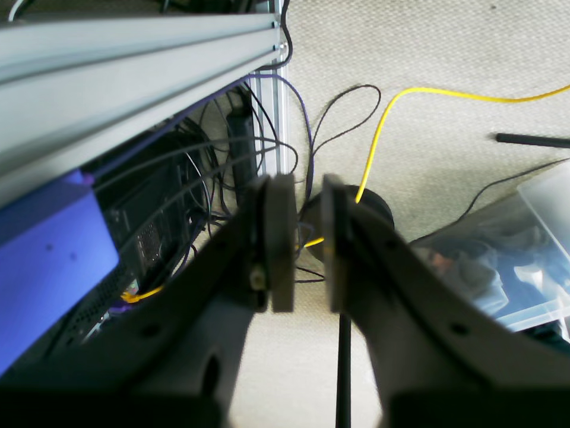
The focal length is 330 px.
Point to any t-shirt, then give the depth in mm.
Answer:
t-shirt not found
